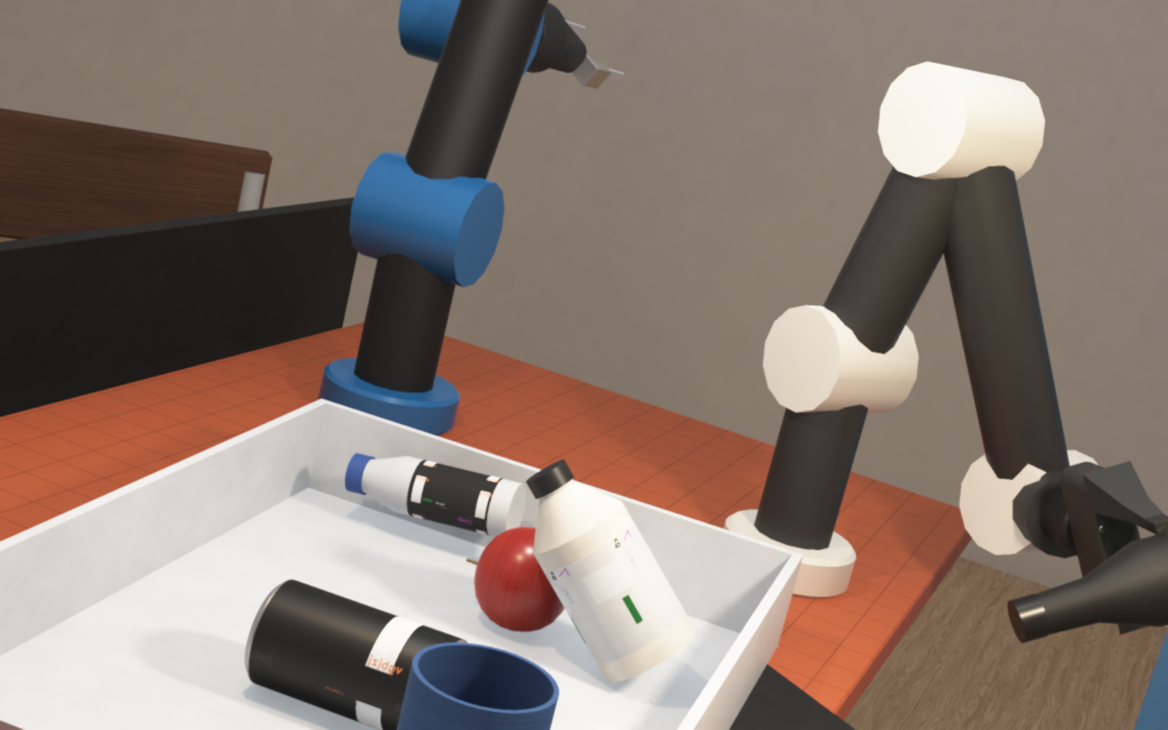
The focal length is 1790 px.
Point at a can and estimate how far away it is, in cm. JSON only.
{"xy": [336, 652], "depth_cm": 103.6}
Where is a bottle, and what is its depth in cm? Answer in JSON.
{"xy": [605, 576], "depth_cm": 116.5}
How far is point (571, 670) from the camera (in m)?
1.208
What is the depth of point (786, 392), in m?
1.444
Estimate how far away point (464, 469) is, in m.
1.347
